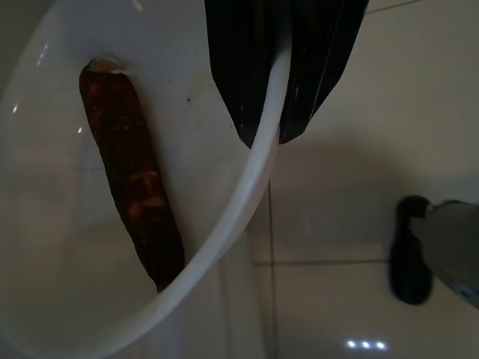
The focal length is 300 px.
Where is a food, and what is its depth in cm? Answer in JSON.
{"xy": [110, 99], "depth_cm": 14.3}
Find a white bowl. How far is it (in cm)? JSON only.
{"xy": [60, 235], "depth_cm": 16.5}
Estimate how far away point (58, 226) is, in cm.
16.8
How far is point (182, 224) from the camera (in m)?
0.130
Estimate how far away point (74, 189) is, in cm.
17.8
